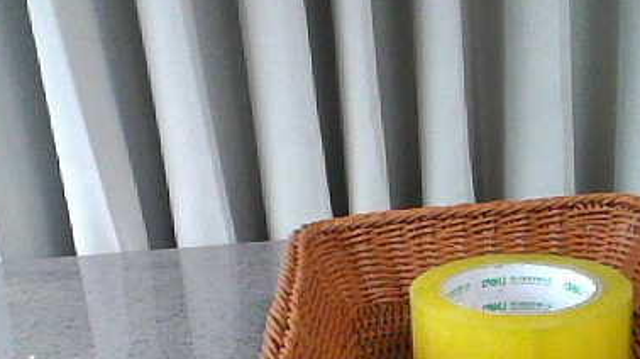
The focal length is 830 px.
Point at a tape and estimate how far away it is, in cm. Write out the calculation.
Position in the image: (518, 334)
Opposite edges: (413, 337), (630, 337)
Apparent span = 630 - 413 = 217 px
Actual span ≈ 10.7 cm
Depth = focal length · actual span / apparent span = 830 · 10.7 / 217 = 40.9 cm
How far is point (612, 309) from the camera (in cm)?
39.2
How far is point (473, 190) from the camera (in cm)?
78.3
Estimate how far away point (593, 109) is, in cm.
78.4
